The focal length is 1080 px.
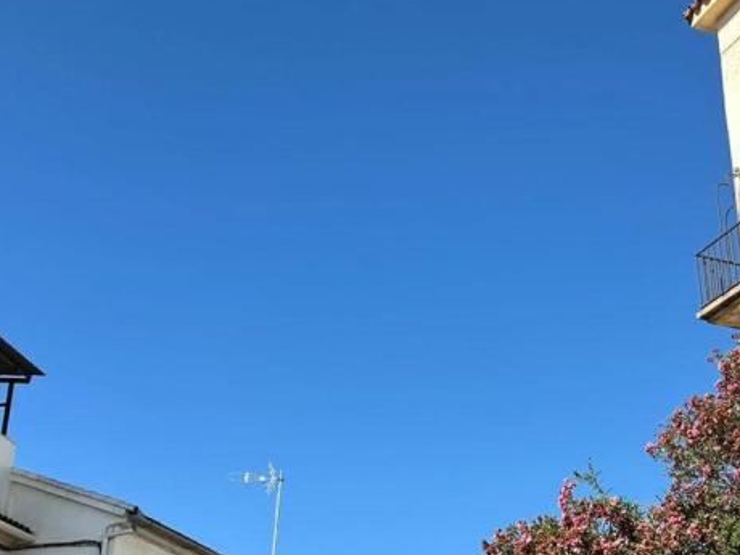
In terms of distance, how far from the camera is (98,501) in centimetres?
1583

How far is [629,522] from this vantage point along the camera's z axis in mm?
12348

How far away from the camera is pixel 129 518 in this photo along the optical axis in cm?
1554

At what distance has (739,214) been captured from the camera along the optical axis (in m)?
16.3

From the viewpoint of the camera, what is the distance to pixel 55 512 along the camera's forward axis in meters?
16.0

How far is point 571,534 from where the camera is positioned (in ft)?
39.5
